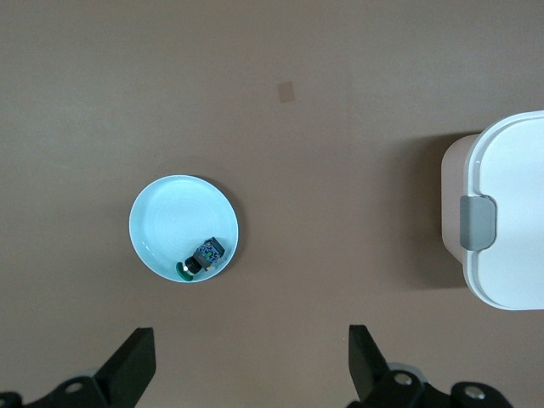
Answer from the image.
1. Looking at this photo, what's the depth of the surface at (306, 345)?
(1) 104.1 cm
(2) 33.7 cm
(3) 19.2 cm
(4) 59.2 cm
4
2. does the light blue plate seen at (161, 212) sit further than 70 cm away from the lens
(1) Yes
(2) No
2
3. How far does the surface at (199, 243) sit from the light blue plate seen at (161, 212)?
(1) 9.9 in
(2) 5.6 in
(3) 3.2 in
3
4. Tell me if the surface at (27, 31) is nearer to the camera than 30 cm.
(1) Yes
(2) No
2
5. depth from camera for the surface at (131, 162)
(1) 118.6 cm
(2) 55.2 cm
2
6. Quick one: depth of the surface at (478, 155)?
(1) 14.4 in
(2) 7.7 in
1
